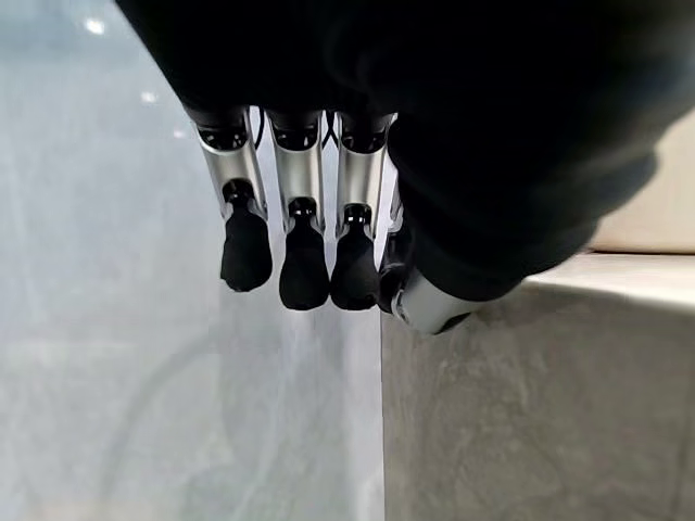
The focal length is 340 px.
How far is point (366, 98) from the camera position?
0.222 ft

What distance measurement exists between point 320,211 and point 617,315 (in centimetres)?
10.4

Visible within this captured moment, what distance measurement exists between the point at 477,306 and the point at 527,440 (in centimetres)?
4.4

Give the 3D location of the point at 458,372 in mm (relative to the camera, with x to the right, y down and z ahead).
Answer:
(37, 33, 120)

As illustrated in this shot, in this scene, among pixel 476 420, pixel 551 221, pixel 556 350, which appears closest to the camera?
pixel 551 221

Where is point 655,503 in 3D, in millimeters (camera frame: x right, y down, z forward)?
(63, 47, 71)

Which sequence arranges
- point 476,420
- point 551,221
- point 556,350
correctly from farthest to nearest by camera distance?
point 476,420, point 556,350, point 551,221

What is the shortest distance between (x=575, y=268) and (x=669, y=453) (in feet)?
0.175

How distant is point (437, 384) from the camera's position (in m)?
0.131

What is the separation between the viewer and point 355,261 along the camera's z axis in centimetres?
13.3

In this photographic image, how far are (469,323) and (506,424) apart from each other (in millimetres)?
32

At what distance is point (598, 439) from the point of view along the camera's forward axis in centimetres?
8.1

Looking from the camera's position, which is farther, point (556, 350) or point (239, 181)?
point (239, 181)

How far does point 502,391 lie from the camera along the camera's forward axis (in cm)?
10.4

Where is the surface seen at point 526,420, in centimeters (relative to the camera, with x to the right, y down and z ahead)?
(4.9, 4.1, 9.8)

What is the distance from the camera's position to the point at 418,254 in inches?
3.15

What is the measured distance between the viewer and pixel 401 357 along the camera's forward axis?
0.155 m

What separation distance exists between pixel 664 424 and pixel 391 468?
123mm

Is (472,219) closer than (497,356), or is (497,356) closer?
(472,219)

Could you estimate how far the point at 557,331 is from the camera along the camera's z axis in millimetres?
89

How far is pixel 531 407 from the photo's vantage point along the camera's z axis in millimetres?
96

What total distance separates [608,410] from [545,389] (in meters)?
0.015
